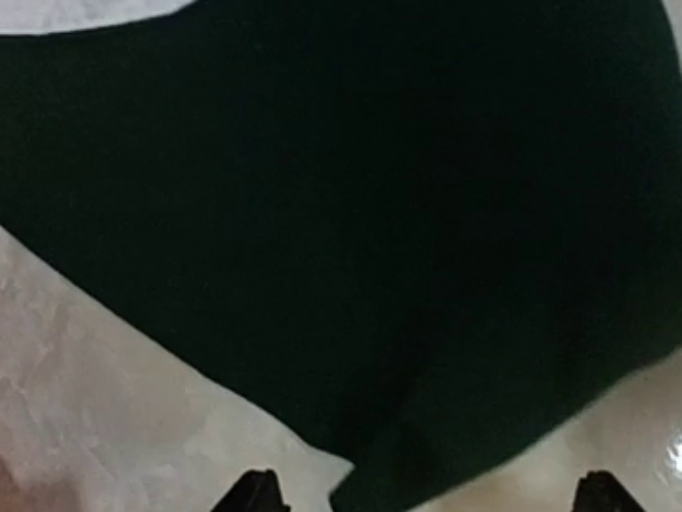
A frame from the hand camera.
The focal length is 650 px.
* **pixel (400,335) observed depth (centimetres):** 19.6
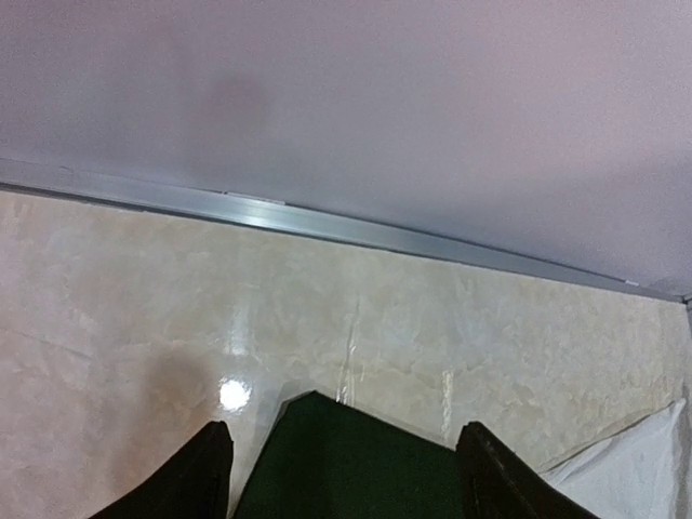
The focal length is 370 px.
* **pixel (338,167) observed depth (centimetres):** 22.5
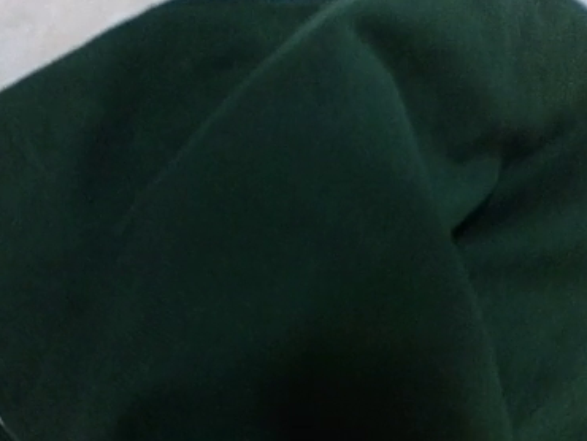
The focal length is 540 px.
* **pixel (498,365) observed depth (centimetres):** 12.7
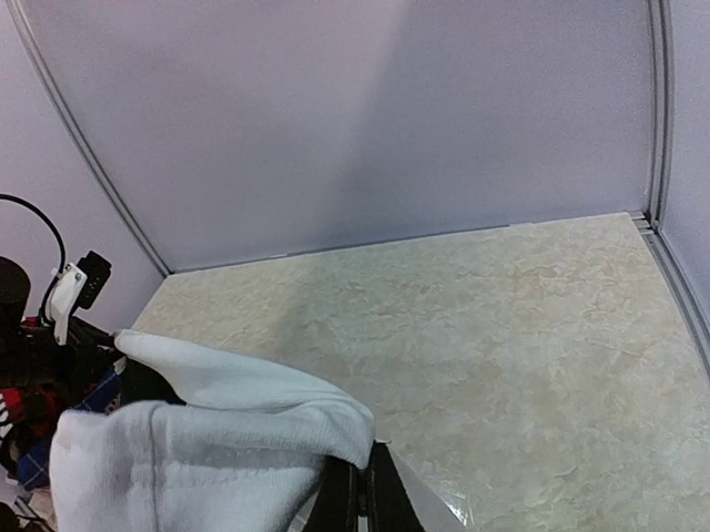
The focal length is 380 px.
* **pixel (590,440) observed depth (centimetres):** 32.7
